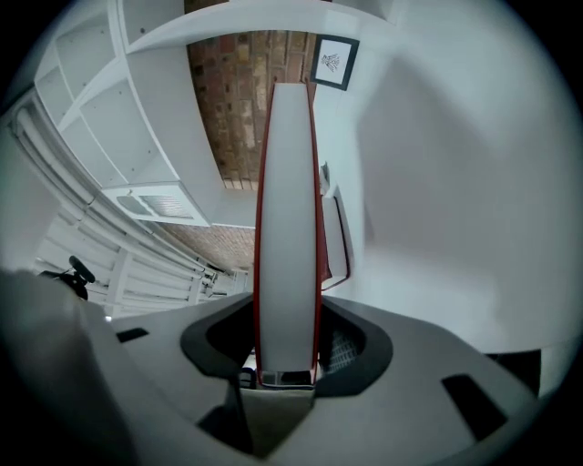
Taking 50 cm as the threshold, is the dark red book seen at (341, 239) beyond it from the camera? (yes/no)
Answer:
No
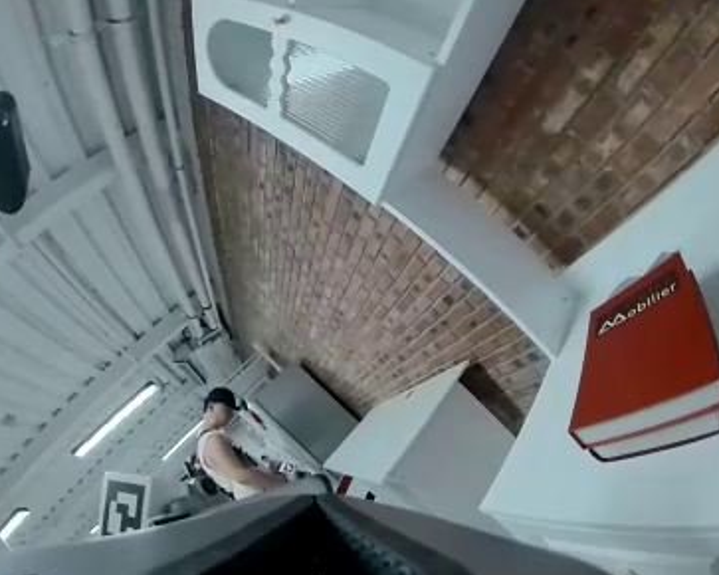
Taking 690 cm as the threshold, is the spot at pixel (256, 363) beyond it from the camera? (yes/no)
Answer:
No
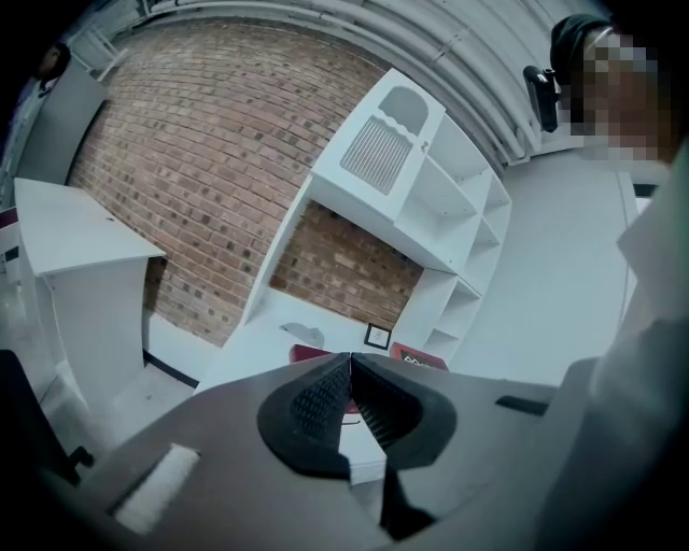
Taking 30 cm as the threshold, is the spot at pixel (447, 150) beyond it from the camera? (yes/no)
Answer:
Yes
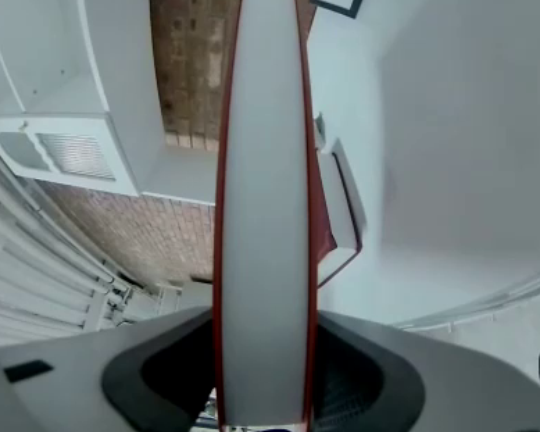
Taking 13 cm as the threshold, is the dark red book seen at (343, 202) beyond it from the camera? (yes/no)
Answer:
Yes
